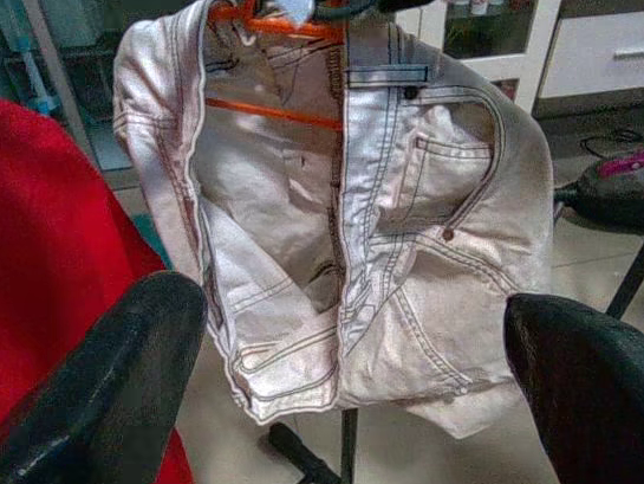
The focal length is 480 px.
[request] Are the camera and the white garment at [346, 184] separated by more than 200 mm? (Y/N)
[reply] Y
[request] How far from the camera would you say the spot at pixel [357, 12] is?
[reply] Roughly 266 mm
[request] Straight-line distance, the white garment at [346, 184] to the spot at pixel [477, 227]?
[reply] Roughly 101 mm
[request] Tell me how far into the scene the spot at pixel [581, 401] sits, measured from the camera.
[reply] Roughly 73 mm
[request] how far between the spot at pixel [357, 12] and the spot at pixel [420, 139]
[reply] Roughly 88 mm
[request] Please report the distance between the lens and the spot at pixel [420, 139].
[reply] Roughly 314 mm
